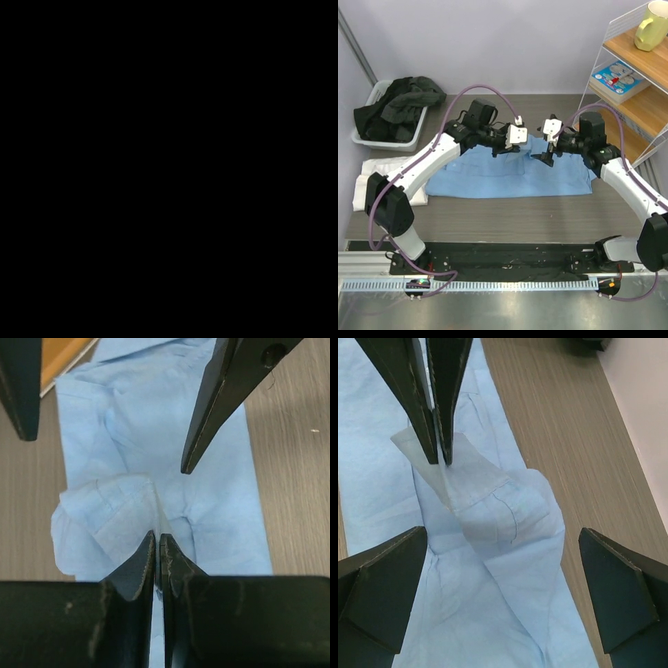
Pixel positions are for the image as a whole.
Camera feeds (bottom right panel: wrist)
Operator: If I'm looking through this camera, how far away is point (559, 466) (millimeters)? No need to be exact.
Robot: 464
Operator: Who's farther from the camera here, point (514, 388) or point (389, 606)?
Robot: point (514, 388)
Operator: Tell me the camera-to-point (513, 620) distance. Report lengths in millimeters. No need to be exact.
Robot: 337
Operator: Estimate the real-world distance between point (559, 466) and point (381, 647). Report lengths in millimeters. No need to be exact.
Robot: 409
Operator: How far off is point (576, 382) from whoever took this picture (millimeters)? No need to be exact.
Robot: 557
